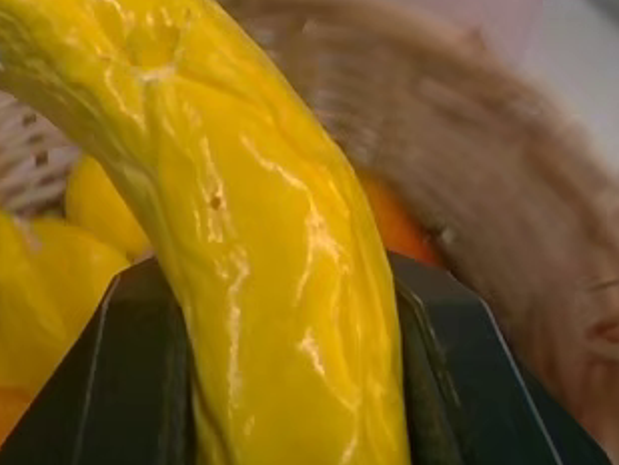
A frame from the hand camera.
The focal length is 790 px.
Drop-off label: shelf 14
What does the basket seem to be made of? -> Woven wicker or a similar material.
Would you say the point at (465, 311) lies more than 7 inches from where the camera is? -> No.
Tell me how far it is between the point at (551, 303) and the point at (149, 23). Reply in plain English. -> ~6.5 inches
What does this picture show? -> A close-up from a gripper camera shows a long, curved, shiny yellow object between two dark jaws, with a woven basket holding other yellow and orange items behind it.
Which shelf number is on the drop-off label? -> The drop-off label says shelf 14.
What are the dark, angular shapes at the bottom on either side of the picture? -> They look like the jaws of the gripper.
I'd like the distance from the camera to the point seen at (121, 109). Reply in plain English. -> About 2.8 inches from the camera.
